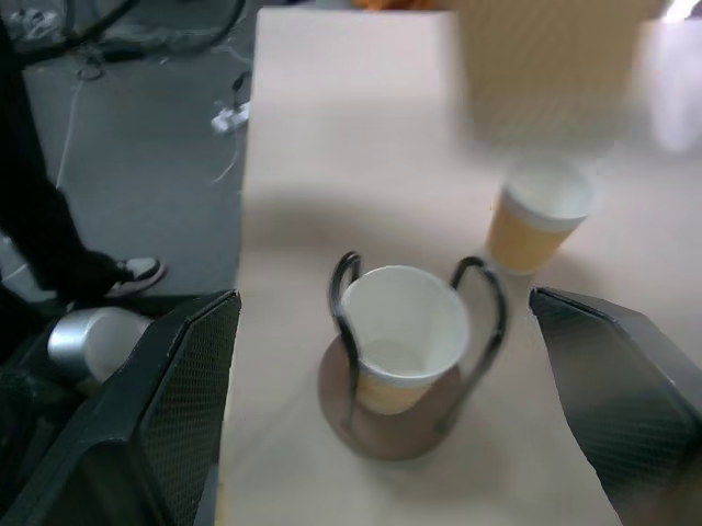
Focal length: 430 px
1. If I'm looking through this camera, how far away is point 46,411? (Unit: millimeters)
Maybe 364 millimeters.
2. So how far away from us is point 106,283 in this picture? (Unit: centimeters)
The depth is 111.8 centimeters.
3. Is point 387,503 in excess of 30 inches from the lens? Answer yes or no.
no
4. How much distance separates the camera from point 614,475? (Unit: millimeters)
That's 73 millimeters.
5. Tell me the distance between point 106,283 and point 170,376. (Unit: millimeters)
Looks like 1210 millimeters.
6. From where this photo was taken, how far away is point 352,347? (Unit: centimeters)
Looks like 21.9 centimeters.
